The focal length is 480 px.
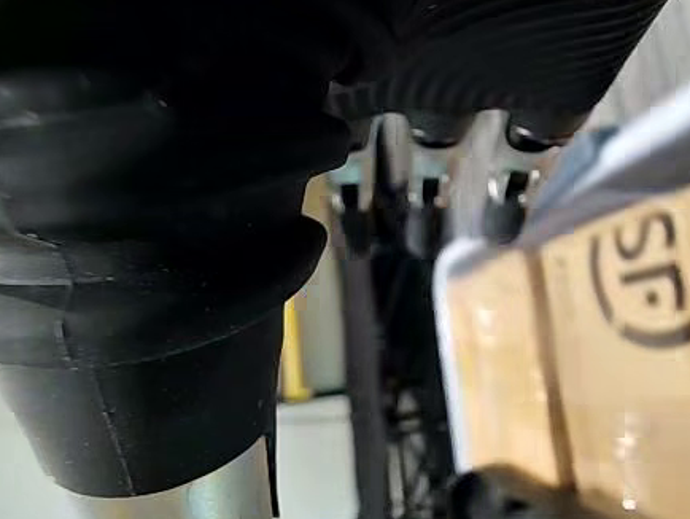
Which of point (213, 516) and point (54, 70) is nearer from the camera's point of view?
point (54, 70)

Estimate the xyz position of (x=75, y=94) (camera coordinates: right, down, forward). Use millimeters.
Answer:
(-27, -16, 51)

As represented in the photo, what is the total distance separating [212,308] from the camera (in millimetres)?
65

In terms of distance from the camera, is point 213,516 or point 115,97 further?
point 213,516

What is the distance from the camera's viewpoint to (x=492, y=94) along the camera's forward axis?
102 millimetres

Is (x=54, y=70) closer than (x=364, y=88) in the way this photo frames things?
Yes

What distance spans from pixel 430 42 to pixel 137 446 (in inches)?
3.09

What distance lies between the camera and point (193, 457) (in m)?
0.08

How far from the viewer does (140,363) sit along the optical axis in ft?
0.22

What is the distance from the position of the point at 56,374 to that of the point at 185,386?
0.055 feet

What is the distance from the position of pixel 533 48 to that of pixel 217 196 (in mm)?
61

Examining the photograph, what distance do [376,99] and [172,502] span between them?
83 mm

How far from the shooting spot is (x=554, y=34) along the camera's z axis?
0.08 m

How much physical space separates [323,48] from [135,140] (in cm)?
2.6

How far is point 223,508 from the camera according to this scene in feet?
0.29

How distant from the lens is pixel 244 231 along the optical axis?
6.7cm

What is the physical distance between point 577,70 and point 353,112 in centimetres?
4.4

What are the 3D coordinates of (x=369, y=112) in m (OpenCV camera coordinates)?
(0.005, -0.030, 0.103)

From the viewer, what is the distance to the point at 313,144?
0.233 feet

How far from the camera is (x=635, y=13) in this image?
0.279ft

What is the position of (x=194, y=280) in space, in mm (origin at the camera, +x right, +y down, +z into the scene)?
(-20, 3, 64)
